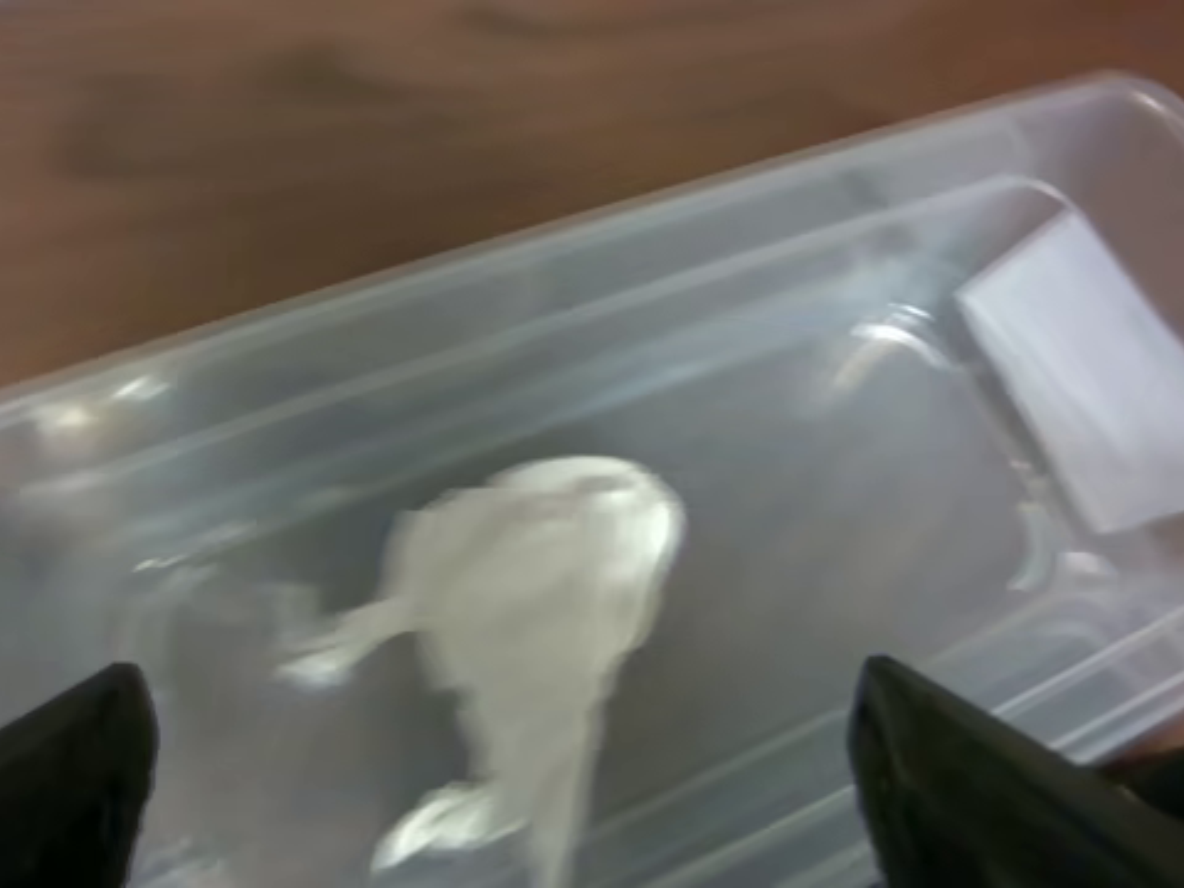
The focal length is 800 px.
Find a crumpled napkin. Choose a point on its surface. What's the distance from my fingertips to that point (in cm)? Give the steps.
Where the fingertips would meet: pixel (484, 734), depth ≈ 9.5 cm
Crumpled napkin: pixel (531, 593), depth ≈ 22.9 cm
Forward = object depth - fingertip depth = 22.9 - 9.5 = 13.4 cm
Right of the fingertips ≈ 1.3 cm
Down from the fingertips ≈ 0.9 cm
Distance = sqrt(forward^2 + right^2 + down^2) = sqrt(13.4^2 + 1.3^2 + 0.9^2) = 13.5 cm
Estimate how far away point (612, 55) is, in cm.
33.2
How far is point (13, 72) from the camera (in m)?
0.300
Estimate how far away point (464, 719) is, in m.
0.221
